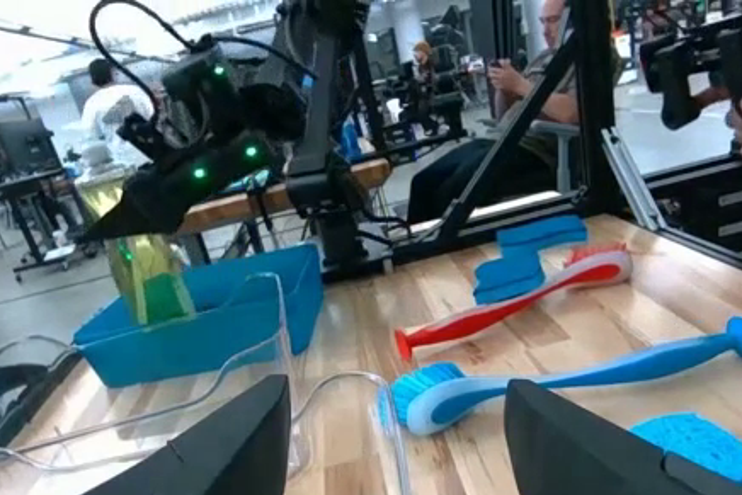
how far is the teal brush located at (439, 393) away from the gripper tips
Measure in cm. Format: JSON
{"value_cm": 30.0}

